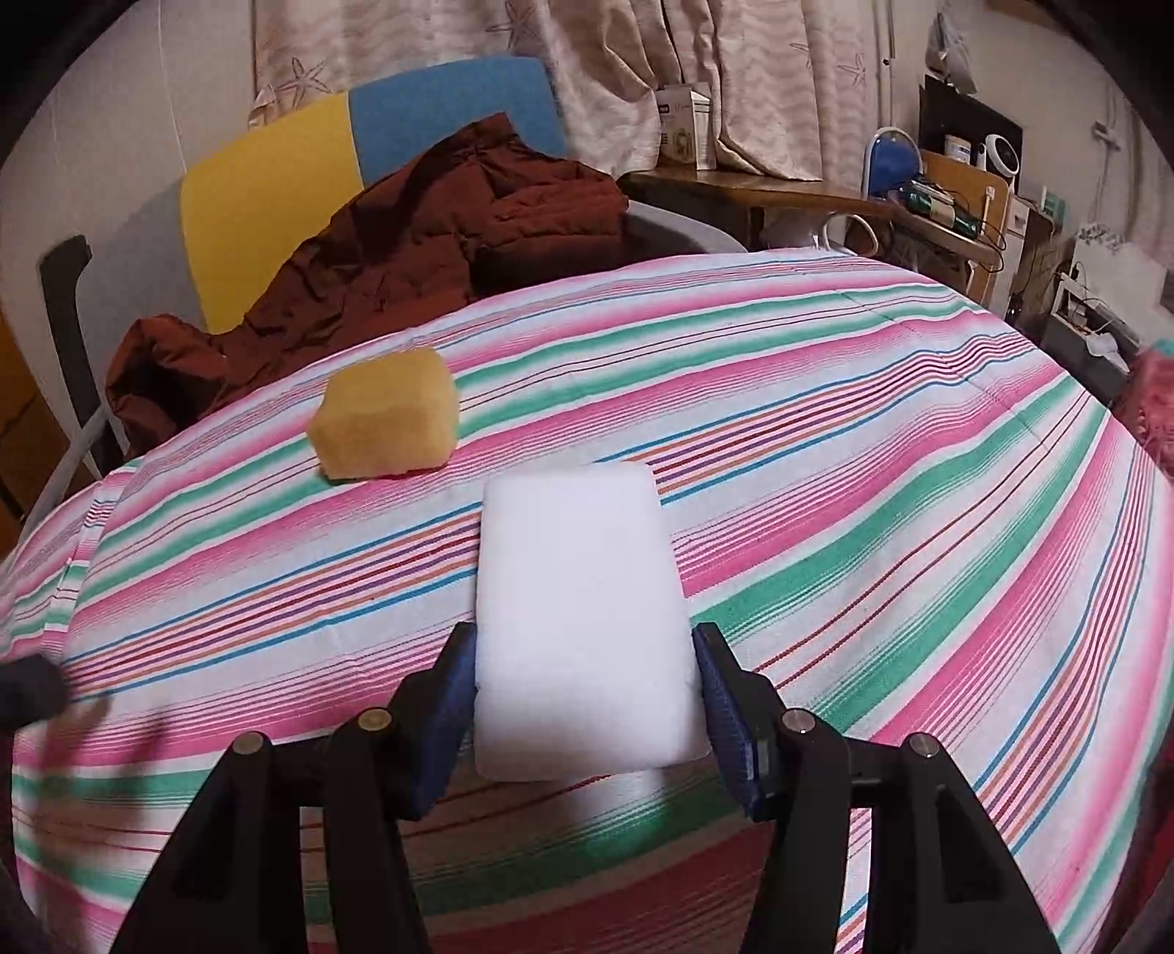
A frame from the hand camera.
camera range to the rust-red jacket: 612 millimeters
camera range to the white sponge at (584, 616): 115 millimeters
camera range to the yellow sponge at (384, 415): 170 millimeters
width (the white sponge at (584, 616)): 56 millimeters
